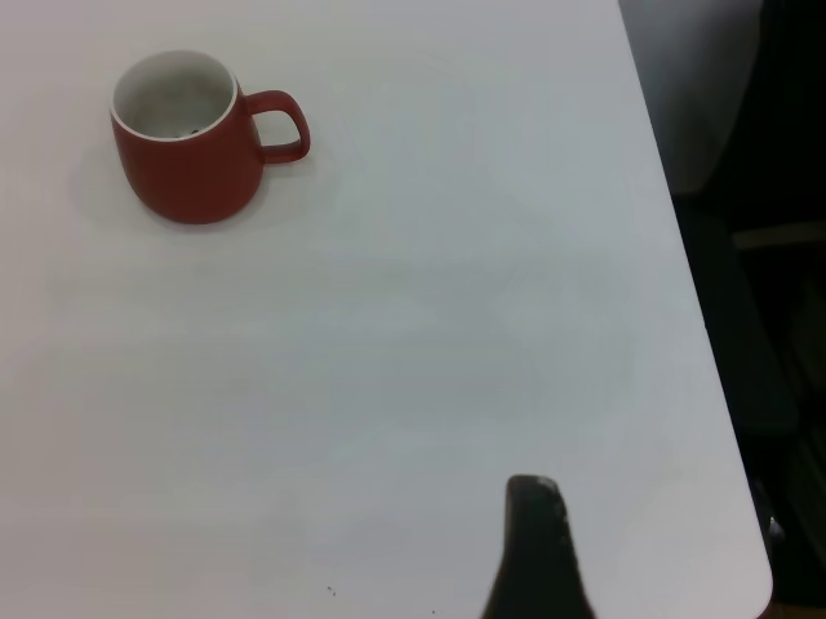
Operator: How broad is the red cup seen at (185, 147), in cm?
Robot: About 10.4 cm.
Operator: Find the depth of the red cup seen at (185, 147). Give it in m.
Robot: Maybe 0.493 m.
